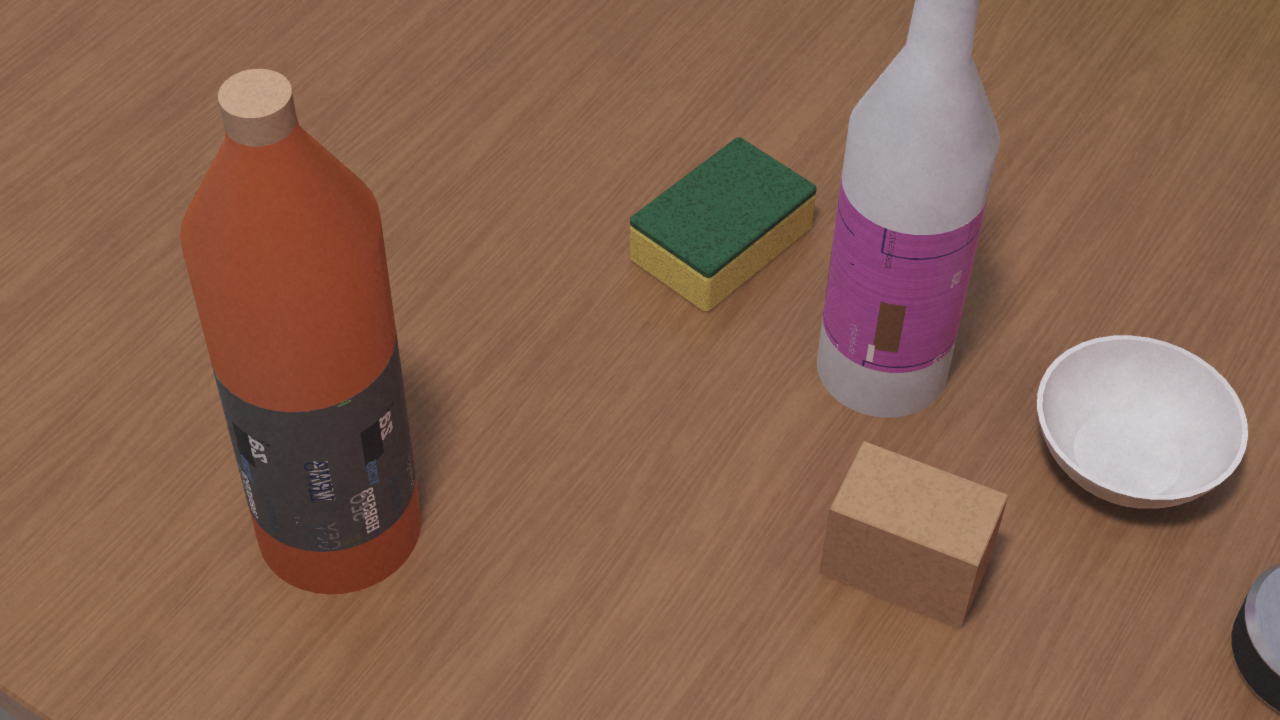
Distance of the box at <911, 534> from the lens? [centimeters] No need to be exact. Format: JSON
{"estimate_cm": 93}
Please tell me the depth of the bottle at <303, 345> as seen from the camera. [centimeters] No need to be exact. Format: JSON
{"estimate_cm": 82}
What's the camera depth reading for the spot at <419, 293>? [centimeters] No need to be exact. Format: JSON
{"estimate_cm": 111}
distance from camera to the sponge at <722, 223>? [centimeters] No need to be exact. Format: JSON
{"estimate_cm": 110}
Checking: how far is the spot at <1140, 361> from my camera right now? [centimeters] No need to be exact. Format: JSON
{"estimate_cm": 104}
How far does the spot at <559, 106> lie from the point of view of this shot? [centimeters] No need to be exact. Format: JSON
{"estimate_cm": 121}
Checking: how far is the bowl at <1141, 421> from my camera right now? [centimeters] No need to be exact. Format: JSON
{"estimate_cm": 105}
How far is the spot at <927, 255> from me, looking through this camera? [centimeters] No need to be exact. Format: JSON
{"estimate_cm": 95}
